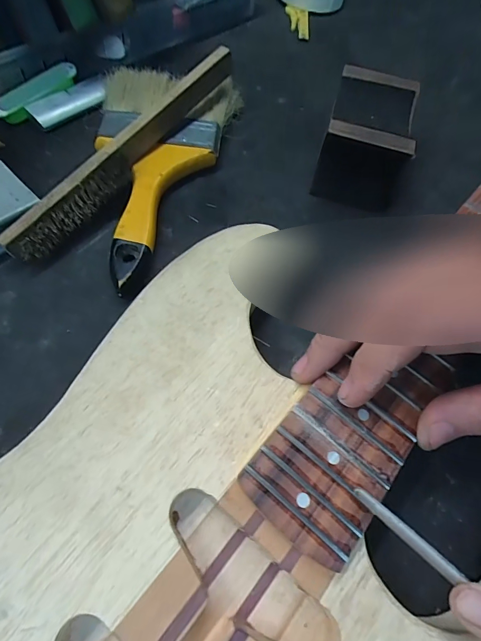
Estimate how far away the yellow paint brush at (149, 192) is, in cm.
29.8
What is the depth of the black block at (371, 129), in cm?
31.0
